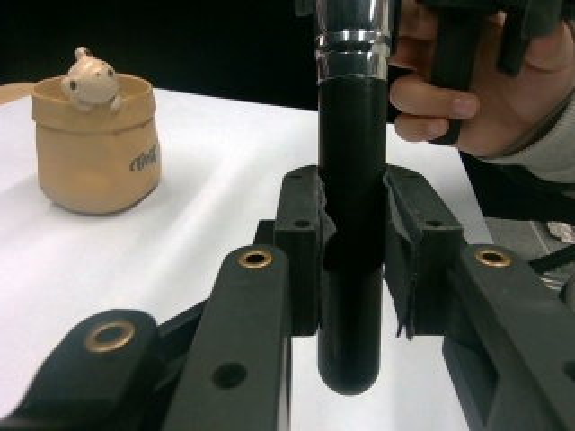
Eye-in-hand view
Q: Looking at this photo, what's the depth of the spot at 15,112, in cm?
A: approx. 44.2cm
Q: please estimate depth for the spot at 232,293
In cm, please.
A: approx. 6.5cm
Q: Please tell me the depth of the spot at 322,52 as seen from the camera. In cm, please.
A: approx. 8.8cm
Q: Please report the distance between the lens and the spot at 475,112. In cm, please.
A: approx. 20.3cm
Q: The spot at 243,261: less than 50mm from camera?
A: nope
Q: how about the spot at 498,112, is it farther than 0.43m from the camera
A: nope
